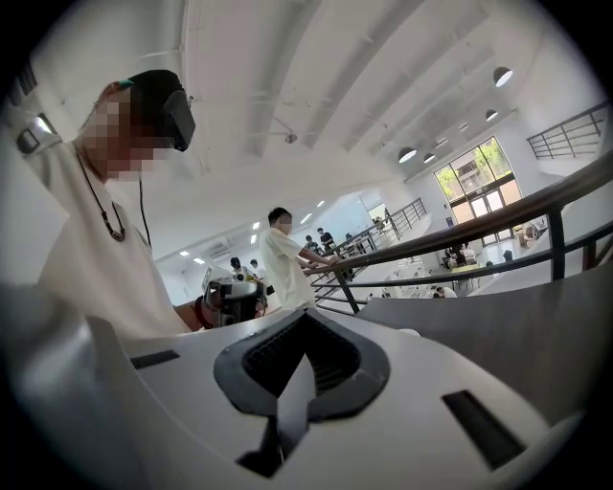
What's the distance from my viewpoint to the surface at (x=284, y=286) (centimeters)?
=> Its depth is about 91.6 cm.
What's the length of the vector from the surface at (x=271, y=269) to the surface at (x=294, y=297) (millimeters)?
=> Best guess: 242 mm.
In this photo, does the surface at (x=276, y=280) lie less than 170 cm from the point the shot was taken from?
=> Yes.
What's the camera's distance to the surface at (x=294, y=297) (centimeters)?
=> The depth is 87.9 cm.
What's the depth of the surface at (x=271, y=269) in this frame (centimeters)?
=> Roughly 95.4 cm from the viewpoint.
